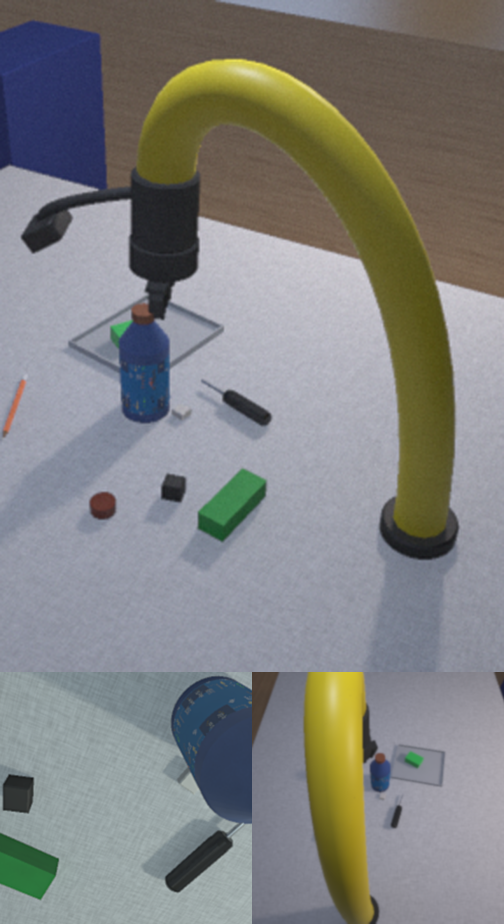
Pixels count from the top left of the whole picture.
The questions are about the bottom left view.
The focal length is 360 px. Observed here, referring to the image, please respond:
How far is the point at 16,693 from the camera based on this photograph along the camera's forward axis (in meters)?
0.29

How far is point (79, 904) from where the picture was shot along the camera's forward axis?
0.39m

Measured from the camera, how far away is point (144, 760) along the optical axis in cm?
31.7

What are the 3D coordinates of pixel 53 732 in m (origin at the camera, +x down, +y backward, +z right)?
(-0.053, -0.302, -0.060)

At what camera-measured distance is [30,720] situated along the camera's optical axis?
29.6 cm

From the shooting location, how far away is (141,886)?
38.1 centimetres

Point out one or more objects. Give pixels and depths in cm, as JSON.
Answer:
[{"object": "screwdriver", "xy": [201, 859], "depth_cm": 34.2}, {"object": "block", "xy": [188, 781], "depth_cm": 31.5}]

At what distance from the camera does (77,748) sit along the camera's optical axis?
309mm

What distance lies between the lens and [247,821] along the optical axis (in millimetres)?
202

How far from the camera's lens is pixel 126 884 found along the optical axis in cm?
37.9

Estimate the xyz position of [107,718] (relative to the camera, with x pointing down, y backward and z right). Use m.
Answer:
(-0.063, -0.299, -0.015)
